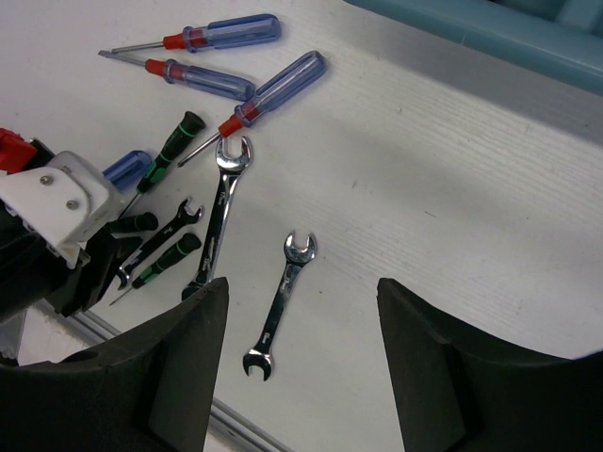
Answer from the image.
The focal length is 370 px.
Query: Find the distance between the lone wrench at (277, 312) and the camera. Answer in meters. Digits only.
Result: 0.339
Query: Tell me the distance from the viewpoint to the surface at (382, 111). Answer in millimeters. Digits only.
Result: 279
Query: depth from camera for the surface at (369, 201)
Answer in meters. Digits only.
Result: 0.295
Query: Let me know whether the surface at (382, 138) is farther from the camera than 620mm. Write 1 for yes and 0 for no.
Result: 0
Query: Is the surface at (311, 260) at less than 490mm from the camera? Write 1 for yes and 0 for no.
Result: 1
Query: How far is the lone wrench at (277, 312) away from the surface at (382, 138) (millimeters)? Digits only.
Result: 177
